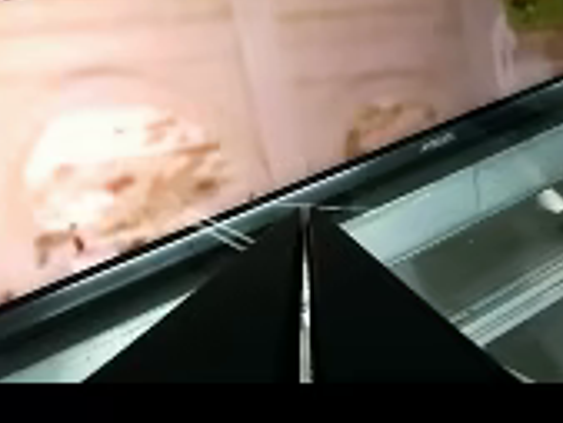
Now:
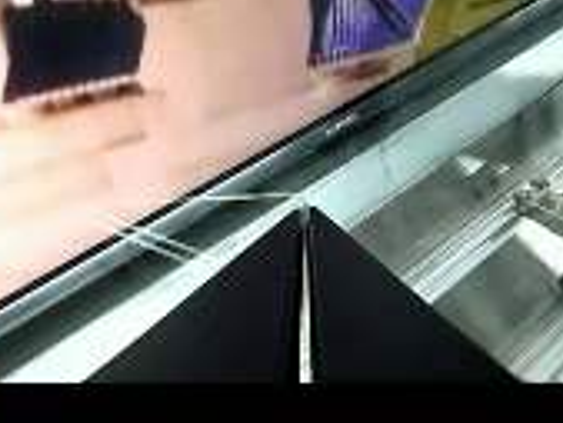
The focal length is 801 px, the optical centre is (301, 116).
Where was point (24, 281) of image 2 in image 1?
[112, 254]
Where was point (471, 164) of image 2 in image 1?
[562, 199]
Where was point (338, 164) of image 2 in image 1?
[428, 181]
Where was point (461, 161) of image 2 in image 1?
[552, 195]
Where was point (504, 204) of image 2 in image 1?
out of view
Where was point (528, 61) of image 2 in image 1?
out of view
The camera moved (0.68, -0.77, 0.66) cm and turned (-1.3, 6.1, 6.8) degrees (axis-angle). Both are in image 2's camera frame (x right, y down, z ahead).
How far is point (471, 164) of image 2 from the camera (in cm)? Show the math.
Match in image 1: (562, 199)
Lens distortion: small
Without the rotation = (562, 199) rotated by (1.3, -6.1, -6.8) degrees = (477, 153)
Disparity in y = 153 - 164 = -11 px
Pixels from centre = 153 - 116 = 37 px
Depth = (focal length × move down - pixels from centre × move ahead) / disparity = (801 × (-0.77) - 37 × 0.66) / (-11) = (-616.77 - 24.42) / (-11) = -641.19 / (-11) = 58.3 cm
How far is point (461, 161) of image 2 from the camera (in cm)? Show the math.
Match in image 1: (552, 195)
Lens distortion: small
Without the rotation = (552, 195) rotated by (1.3, -6.1, -6.8) degrees = (467, 150)
Disparity in y = 150 - 161 = -11 px
Pixels from centre = 150 - 116 = 34 px
Depth = (focal length × move down - pixels from centre × move ahead) / disparity = (801 × (-0.77) - 34 × 0.66) / (-11) = (-616.77 - 22.44) / (-11) = -639.21 / (-11) = 58.1 cm
